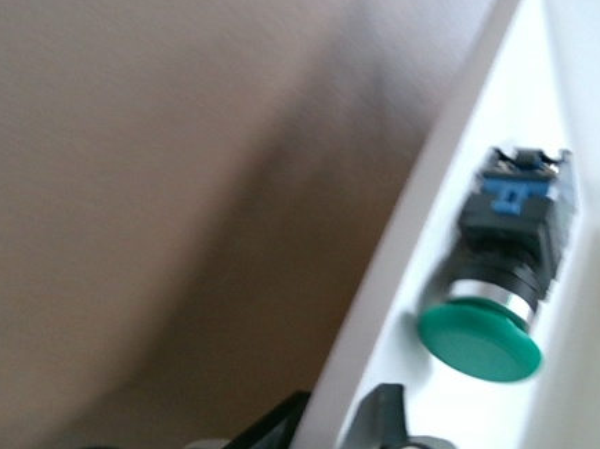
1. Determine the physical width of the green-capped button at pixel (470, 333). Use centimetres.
3.4 centimetres.
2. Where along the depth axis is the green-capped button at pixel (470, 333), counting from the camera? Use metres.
0.144 metres.
